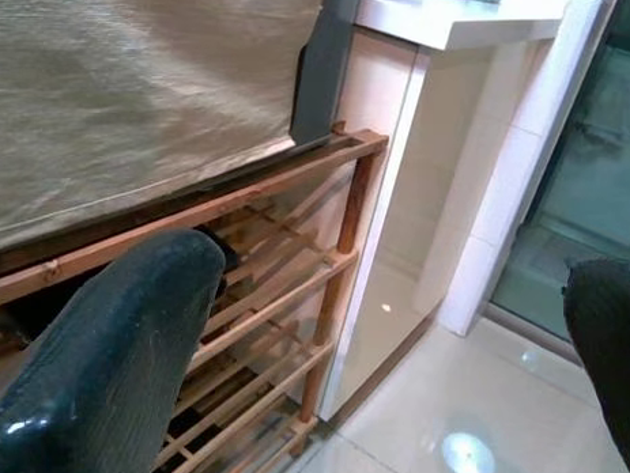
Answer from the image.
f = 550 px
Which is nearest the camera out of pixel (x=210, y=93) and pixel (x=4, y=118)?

The nearer one is pixel (x=4, y=118).

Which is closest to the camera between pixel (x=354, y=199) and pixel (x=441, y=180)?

Pixel (x=354, y=199) is nearer the lens.

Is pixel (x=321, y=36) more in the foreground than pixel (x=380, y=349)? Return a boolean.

True

